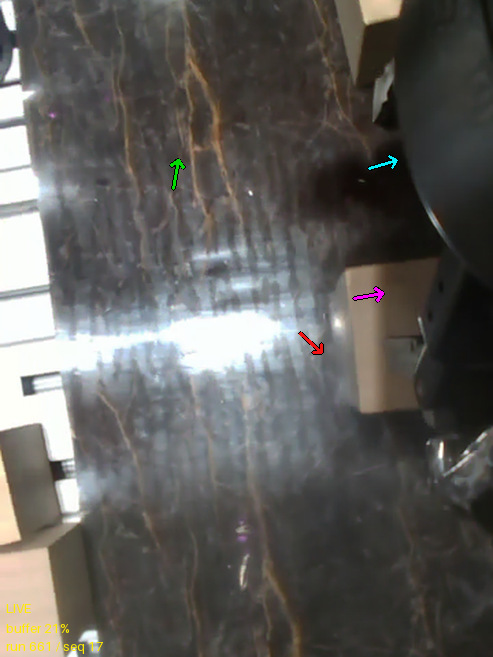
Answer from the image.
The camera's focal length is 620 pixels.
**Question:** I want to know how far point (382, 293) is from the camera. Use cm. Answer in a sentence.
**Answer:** Point (382, 293) sits 24.4 cm from the camera.

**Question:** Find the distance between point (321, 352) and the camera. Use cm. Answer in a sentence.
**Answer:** The distance from the camera to point (321, 352) is 30.3 cm.

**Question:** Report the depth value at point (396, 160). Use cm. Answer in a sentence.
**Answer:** The range from the camera to point (396, 160) is 30.7 cm.

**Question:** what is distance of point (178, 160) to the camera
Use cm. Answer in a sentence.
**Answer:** Relative to the camera, point (178, 160) sits at a depth of 31.6 cm.

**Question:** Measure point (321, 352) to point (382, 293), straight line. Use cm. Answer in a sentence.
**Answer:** The estimated distance from point (382, 293) to point (321, 352) is 6.7 cm.

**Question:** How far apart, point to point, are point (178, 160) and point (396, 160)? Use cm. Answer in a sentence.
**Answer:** Measured in 3D, the distance from point (178, 160) to point (396, 160) is 10.9 cm.

